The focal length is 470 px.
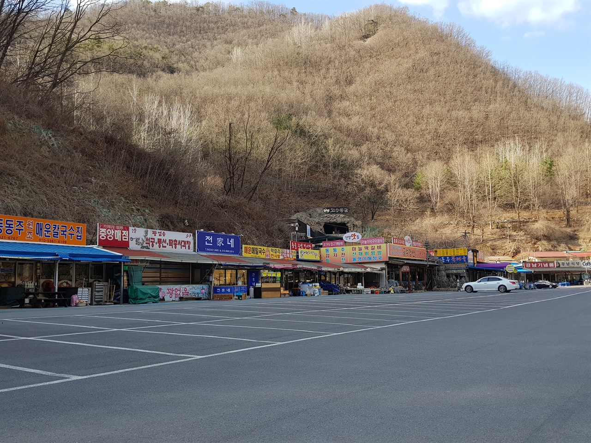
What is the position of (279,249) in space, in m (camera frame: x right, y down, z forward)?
(-1.41, 2.45, 40.59)

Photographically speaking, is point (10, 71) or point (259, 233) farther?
point (259, 233)

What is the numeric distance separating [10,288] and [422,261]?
4178 centimetres

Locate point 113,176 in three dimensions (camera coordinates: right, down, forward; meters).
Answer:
(-16.30, -4.07, 42.12)

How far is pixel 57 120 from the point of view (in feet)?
138

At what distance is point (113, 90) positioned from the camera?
7731cm

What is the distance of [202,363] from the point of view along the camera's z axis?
7477 mm

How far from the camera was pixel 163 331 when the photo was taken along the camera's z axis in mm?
11789

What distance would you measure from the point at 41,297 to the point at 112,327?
12.3 meters

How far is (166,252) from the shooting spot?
30.3 m

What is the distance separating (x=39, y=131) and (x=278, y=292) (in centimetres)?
2402

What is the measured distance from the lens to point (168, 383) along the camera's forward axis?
19.9ft

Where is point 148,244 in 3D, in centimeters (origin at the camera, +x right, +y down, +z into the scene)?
(-929, 145, 2984)

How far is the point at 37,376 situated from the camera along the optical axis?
6.51 m

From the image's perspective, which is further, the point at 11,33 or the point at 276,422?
the point at 11,33

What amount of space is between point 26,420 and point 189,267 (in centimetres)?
2810

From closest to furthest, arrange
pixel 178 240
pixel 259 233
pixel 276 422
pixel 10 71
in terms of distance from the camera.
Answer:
pixel 276 422 < pixel 178 240 < pixel 10 71 < pixel 259 233

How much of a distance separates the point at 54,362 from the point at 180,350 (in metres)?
2.11

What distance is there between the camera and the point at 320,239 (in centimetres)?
5950

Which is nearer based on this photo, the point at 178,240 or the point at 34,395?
the point at 34,395

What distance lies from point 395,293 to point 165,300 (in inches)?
989

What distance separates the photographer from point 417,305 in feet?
78.2

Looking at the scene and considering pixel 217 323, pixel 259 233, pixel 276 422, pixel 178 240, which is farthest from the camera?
pixel 259 233
